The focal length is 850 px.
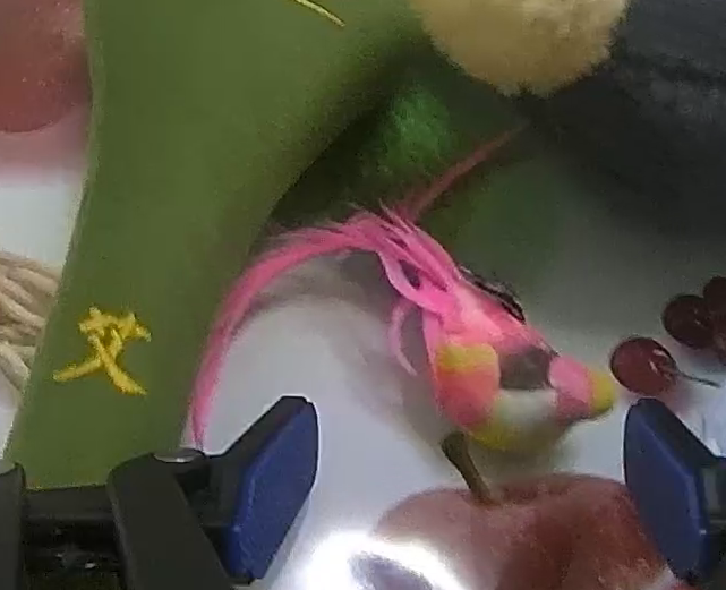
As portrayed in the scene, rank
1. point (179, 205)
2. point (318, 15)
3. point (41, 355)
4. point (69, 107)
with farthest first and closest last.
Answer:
1. point (69, 107)
2. point (318, 15)
3. point (179, 205)
4. point (41, 355)

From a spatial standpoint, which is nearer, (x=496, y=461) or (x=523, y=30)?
(x=523, y=30)

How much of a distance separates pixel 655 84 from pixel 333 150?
101 millimetres

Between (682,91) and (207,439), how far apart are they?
4.78 inches

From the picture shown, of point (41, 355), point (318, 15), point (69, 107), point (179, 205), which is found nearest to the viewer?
point (41, 355)

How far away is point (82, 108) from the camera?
0.224m

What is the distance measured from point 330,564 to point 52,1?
191mm

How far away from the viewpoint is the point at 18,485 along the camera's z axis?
0.094 meters

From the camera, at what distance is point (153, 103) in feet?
0.583

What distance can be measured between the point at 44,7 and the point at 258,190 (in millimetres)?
123

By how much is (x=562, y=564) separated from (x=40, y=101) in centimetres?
18.0

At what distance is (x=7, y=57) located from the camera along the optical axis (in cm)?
23.0

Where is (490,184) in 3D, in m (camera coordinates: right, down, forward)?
(0.036, -0.031, 0.237)

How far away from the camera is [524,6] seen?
0.147m

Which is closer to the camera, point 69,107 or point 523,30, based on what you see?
point 523,30

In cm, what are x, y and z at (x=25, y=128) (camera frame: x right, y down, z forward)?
(-9.3, -4.3, 21.6)

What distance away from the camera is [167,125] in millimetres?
175

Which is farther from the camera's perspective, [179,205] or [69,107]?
[69,107]

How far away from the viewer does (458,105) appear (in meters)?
0.255

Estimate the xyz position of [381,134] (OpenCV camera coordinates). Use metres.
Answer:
(0.005, -0.046, 0.242)

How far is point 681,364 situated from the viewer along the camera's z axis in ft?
0.694

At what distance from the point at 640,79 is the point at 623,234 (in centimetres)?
8.4

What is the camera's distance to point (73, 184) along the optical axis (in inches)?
8.20
